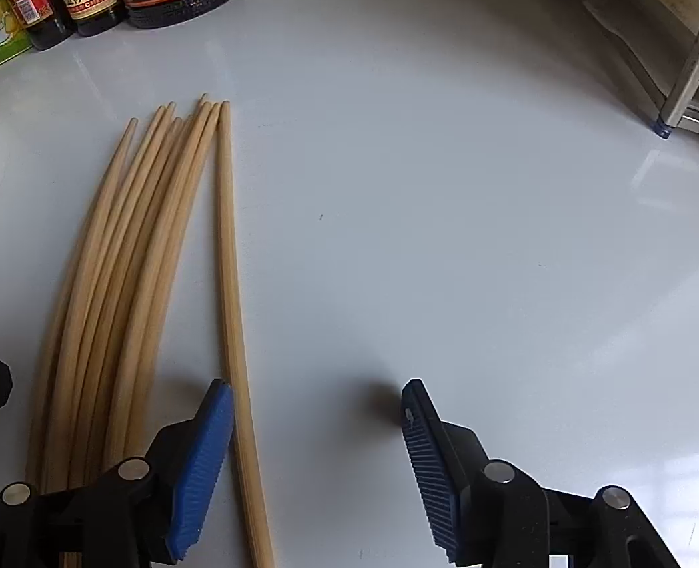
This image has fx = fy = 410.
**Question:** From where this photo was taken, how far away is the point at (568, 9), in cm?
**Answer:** Approximately 26.2cm.

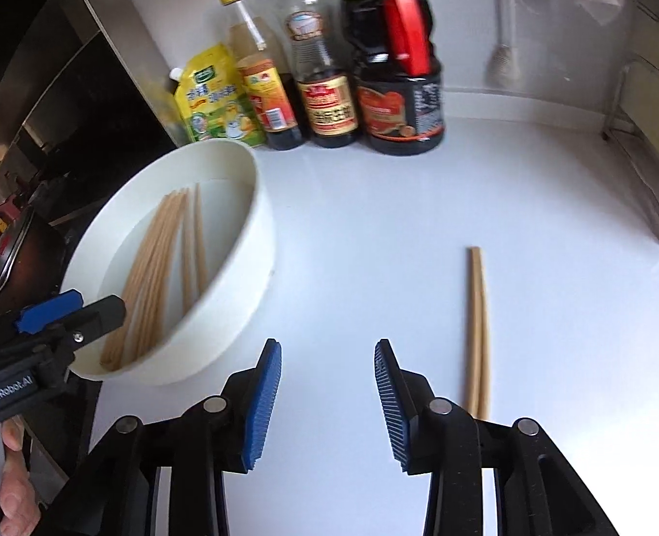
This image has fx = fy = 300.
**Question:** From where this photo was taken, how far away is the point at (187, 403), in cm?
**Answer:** Approximately 22.6cm.

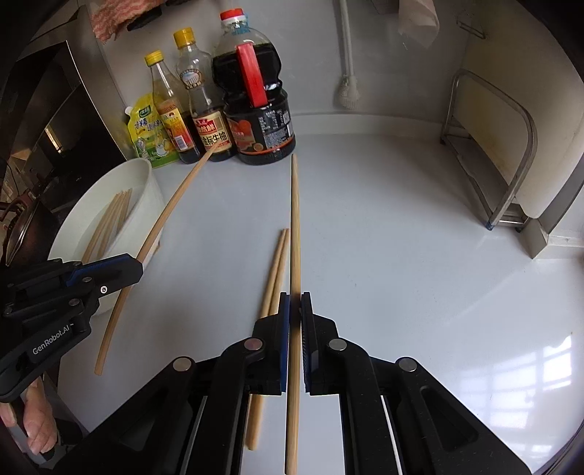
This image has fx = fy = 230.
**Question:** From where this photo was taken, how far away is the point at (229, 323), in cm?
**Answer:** Approximately 21.1cm.

